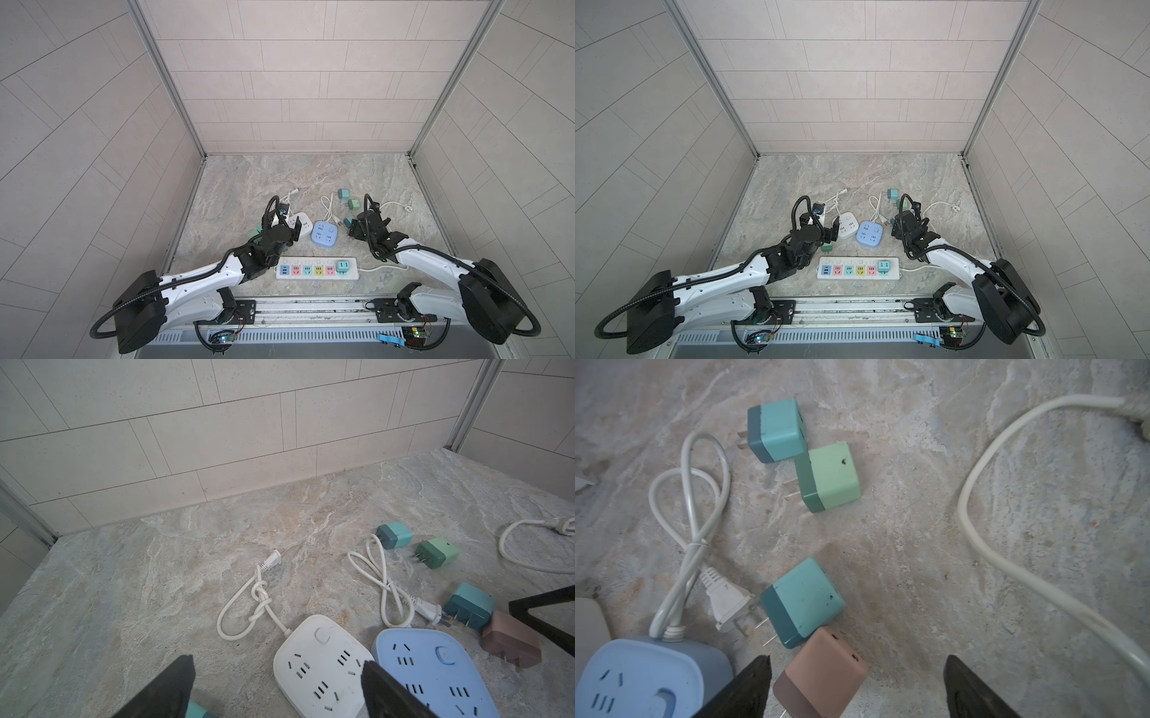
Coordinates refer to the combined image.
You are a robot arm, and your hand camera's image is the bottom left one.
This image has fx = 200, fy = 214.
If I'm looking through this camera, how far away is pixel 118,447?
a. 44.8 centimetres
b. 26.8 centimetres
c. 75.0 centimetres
a
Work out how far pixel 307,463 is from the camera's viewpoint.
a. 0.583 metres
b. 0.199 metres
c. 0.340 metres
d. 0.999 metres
a
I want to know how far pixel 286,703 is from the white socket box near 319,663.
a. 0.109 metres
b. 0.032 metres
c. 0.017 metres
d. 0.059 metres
d
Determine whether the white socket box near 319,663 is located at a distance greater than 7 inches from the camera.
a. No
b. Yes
b
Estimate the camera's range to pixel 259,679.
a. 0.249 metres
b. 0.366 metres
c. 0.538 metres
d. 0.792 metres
a
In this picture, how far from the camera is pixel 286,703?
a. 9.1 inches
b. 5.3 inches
a
